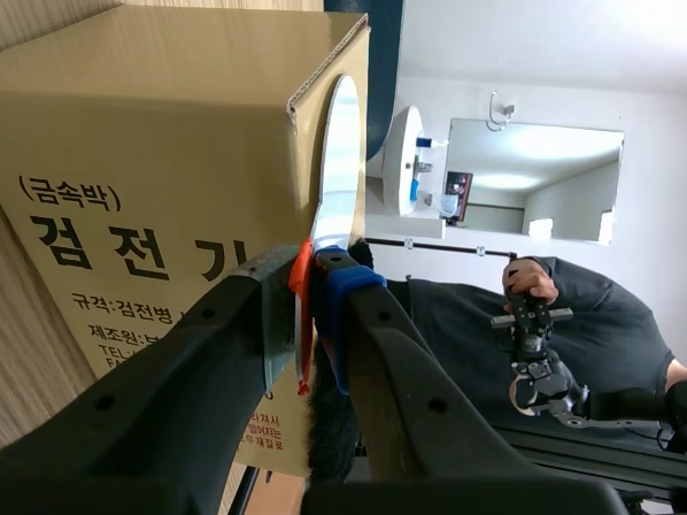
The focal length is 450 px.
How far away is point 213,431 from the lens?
0.259 feet

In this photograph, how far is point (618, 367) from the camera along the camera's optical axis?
86.5 centimetres

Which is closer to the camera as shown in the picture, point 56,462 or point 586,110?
point 56,462

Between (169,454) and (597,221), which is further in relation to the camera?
(597,221)

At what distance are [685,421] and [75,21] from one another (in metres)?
1.006

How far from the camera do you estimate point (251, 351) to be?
93mm

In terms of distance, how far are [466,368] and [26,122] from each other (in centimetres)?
82.6

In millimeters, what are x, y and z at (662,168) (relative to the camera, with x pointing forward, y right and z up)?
(2220, 1620, 453)

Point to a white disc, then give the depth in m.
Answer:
(340, 164), 0.137 m

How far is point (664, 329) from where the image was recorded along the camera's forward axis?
7.330ft

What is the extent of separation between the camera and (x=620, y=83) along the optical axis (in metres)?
2.178

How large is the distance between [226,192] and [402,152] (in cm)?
218.1

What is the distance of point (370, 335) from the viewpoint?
0.254 feet

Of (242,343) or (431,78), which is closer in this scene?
(242,343)

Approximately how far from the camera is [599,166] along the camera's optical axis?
2.451 meters

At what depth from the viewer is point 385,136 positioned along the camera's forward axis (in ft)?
1.939

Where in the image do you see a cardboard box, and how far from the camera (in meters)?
(129, 152), 0.115 meters

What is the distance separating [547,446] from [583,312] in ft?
0.987

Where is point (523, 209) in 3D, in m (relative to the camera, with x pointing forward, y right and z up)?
(2.728, 1.102, 0.293)
